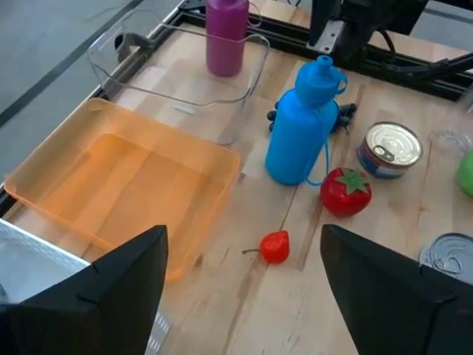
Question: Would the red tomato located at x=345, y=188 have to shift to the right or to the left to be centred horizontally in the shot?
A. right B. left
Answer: B.

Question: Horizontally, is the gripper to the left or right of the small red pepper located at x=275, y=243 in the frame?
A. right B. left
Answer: B.

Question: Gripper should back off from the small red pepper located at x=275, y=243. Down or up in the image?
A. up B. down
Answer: A.

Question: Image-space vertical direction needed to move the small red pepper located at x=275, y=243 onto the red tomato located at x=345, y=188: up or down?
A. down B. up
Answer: B.

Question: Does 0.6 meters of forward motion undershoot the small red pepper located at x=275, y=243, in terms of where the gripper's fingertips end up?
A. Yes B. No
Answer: B.

